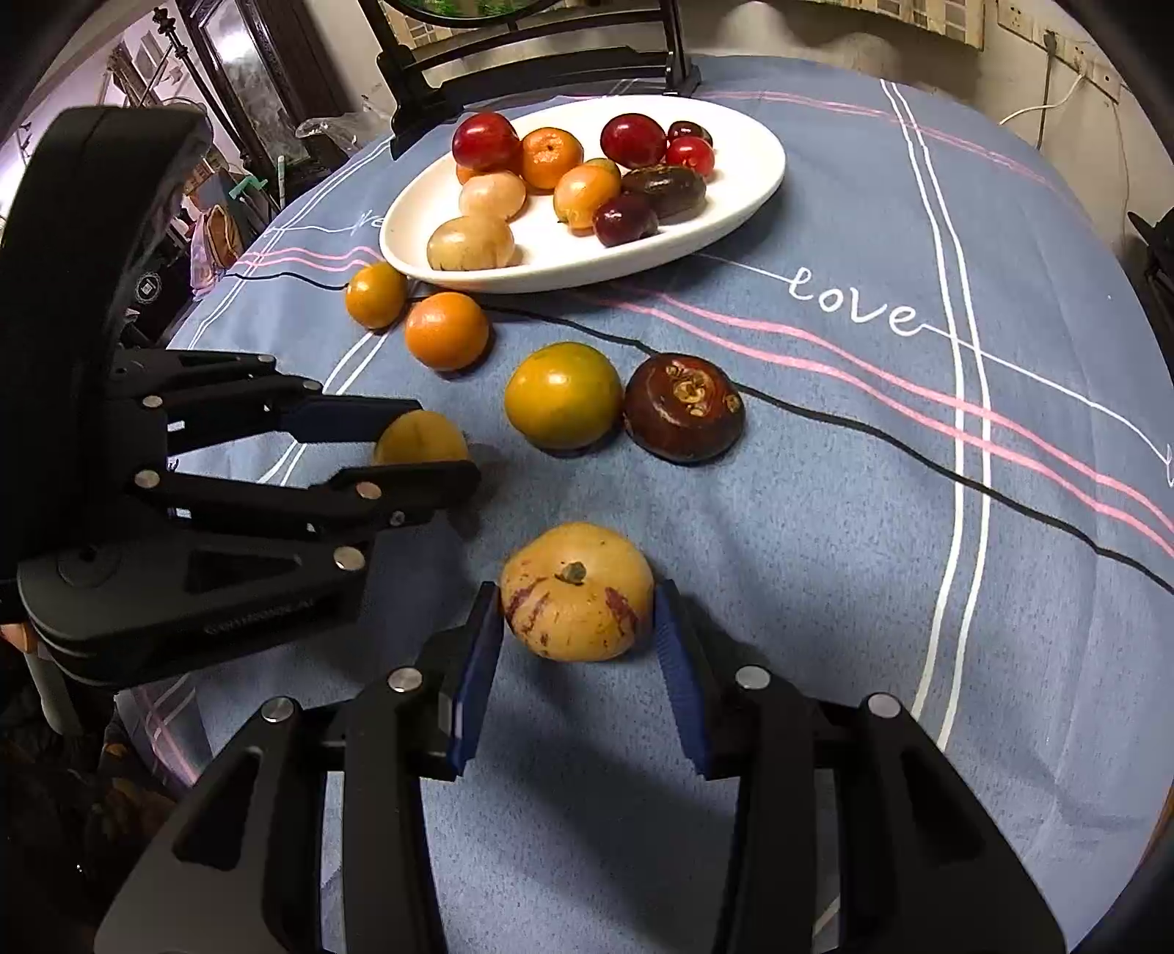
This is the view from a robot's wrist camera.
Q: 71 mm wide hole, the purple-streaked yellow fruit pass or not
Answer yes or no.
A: Yes.
